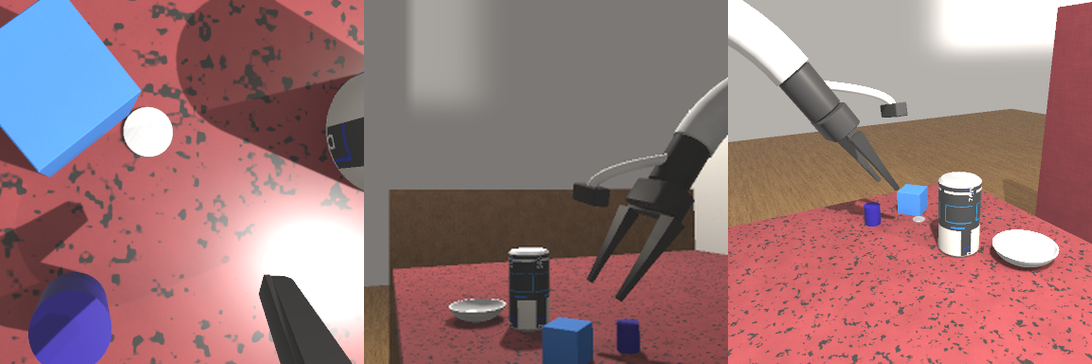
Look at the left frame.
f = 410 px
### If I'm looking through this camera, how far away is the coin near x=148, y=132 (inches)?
7.7 in.

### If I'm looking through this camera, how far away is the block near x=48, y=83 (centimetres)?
14.2 cm from the camera.

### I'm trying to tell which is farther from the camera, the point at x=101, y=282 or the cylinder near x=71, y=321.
I'd go with the point at x=101, y=282.

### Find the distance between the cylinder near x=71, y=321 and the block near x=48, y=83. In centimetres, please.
approx 8.8 cm

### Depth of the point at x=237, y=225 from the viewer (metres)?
The camera is 0.206 m from the point at x=237, y=225.

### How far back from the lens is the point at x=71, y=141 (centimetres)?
Somewhere near 14.3 cm.

